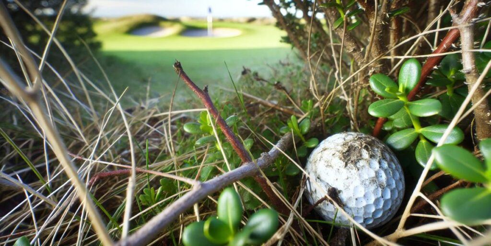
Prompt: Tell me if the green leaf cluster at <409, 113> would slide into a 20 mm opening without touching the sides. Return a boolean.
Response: False

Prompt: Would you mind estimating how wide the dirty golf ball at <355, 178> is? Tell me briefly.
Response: The dirty golf ball at <355, 178>: about 44 mm.

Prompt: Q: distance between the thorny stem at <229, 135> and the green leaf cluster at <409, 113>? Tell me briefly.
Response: Somewhere around 79 mm.

